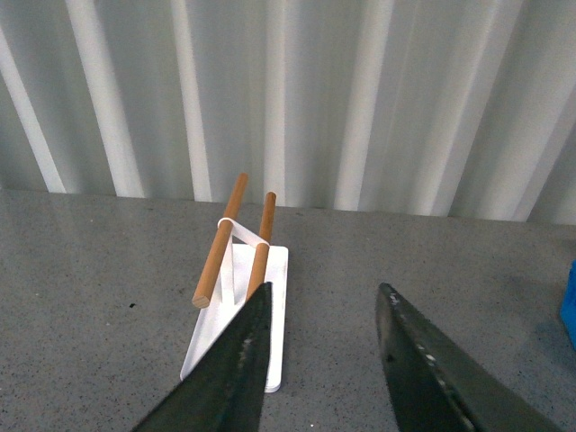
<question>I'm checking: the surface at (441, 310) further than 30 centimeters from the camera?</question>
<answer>Yes.</answer>
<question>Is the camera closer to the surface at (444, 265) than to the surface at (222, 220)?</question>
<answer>No.</answer>
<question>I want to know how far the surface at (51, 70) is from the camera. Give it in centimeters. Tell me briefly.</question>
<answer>That's 60.5 centimeters.</answer>
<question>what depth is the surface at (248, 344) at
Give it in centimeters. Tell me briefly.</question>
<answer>Close to 7.3 centimeters.</answer>
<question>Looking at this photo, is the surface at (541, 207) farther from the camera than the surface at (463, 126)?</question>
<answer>Yes.</answer>
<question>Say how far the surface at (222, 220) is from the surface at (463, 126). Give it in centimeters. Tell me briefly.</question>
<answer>It comes to 44.9 centimeters.</answer>
